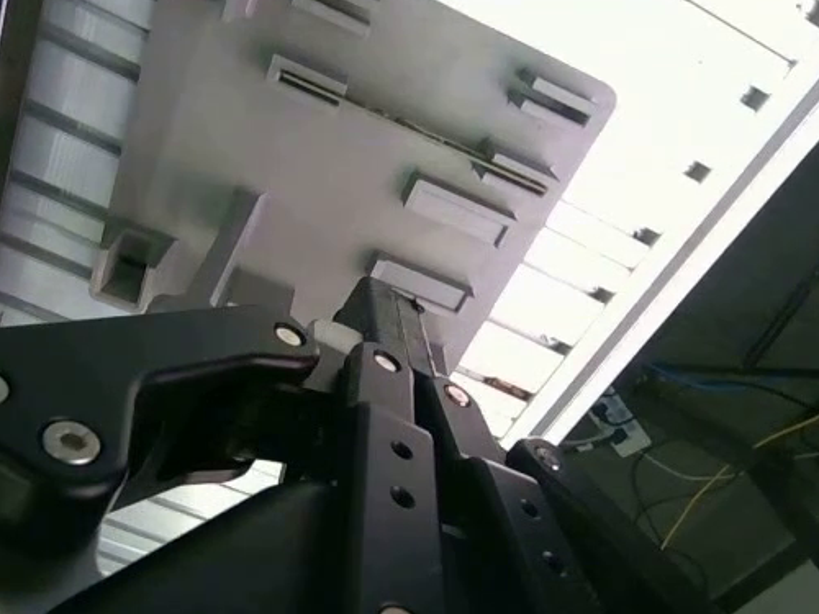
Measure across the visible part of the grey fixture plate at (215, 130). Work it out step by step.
Actual size: about 21.5 cm
Edge pixels: (143, 57), (528, 244)
Size in the image = sqrt((528 - 143)^2 + (244 - 57)^2) = 428 px
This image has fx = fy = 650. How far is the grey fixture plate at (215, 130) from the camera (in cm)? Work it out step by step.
Depth = focal length * actual size / size in the image = 650 * 21.5 / 428 = 32.7 cm
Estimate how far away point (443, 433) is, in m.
0.117
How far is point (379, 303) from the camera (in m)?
0.158
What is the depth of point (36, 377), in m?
0.080
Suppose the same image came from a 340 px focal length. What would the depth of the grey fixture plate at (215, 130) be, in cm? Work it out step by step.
Depth = focal length * actual size / size in the image = 340 * 21.5 / 428 = 17.1 cm
